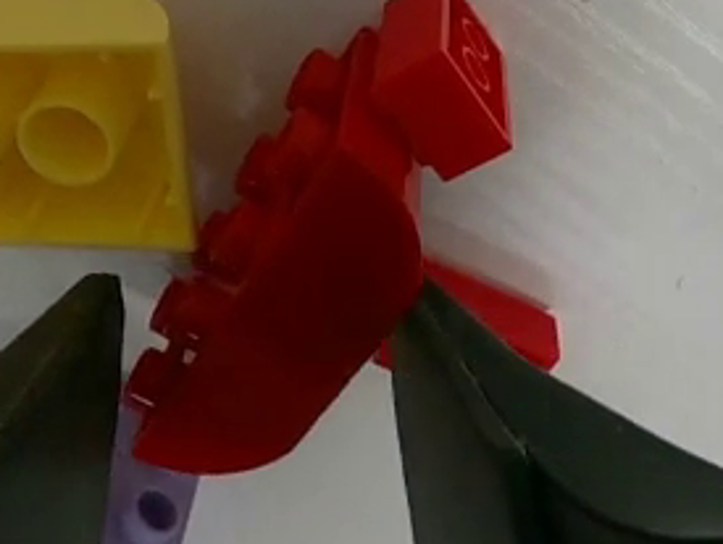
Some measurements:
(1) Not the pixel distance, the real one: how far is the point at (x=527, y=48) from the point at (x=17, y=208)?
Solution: approx 7.2 centimetres
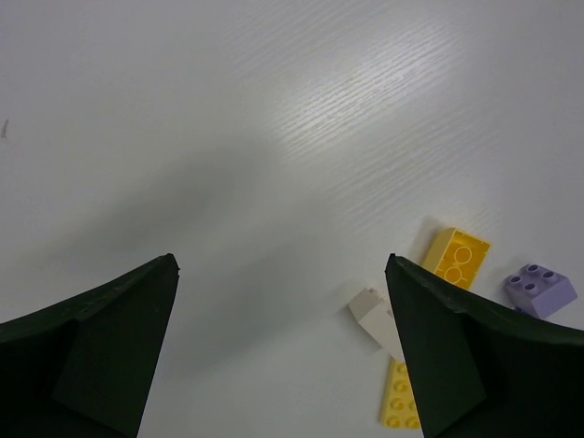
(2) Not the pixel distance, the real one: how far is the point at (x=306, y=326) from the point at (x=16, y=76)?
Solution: approx 26.2 centimetres
